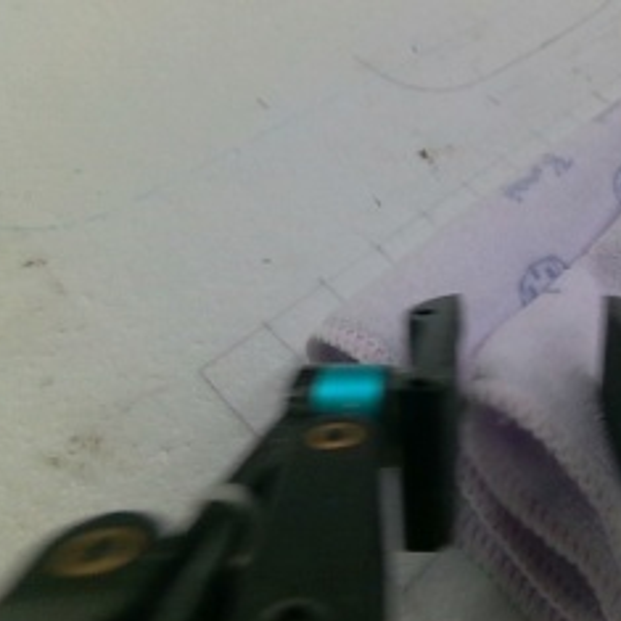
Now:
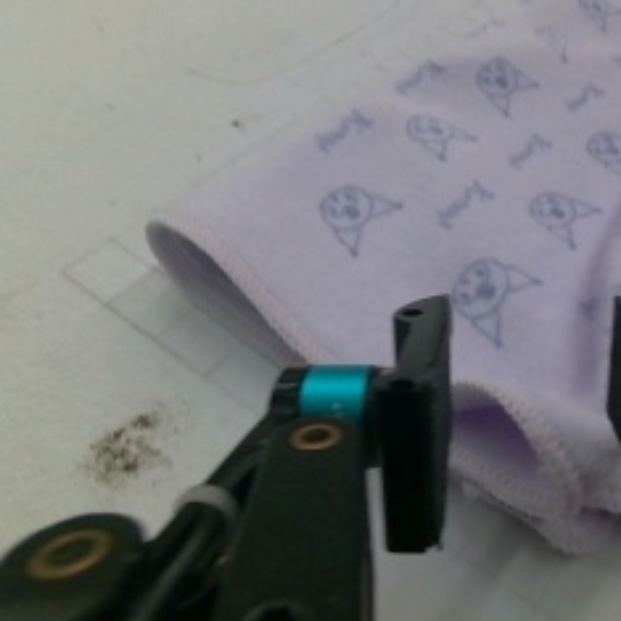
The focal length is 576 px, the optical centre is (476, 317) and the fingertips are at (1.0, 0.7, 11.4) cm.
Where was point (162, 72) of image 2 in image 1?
[327, 60]
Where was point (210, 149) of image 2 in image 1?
[391, 190]
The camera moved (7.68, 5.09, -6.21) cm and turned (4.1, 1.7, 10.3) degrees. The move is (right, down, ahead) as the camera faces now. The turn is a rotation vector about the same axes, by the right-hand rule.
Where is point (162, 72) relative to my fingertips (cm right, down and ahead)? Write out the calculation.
Match in image 1: (327, 60)
Lens distortion: small
Corrected for the turn = (327, 60) rotated by (-4.1, -1.7, -10.3) degrees = (274, 137)
Shift in x = 274 - 162 = 112 px
Pixels from centre = 274 - 476 = -202 px
Depth = (focal length · move right - pixels from centre · move ahead) / shift = (576 · 7.68 - (-202) · (-6.21)) / 112 = (4423.68 - 1254.42) / 112 = 3169.26 / 112 = 28.3 cm
Right of the camera ≈ -15.6 cm
Down from the camera ≈ -12.2 cm
Offset = (right, down, depth) - fingertips = (-15.6, -12.2, 28.3) - (1.0, 0.7, 11.4) = (-16.6, -12.9, 16.9) cm
If I closed now, would that point be between the fingertips? no
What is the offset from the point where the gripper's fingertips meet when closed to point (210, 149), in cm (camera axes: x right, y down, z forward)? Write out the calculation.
Match in image 1: (391, 190)
Lens distortion: small
Corrected for the turn = (391, 190) rotated by (-4.1, -1.7, -10.3) degrees = (357, 250)
Shift in x = 357 - 210 = 147 px
Pixels from centre = 357 - 476 = -119 px
Depth = (focal length · move right - pixels from centre · move ahead) / shift = (576 · 7.68 - (-119) · (-6.21)) / 147 = (4423.68 - 738.99) / 147 = 3684.69 / 147 = 25.1 cm
Right of the camera = (x - centre x) · depth / focal length = (210 - 476) · 25.1 / 576 = -11.6 cm
Down from the camera = (y - centre y) · depth / focal length = (149 - 317) · 25.1 / 576 = -7.3 cm
Offset = (right, down, depth) - fingertips = (-11.6, -7.3, 25.1) - (1.0, 0.7, 11.4) = (-12.6, -8.0, 13.7) cm
If I closed now, would that point be between the fingertips? no
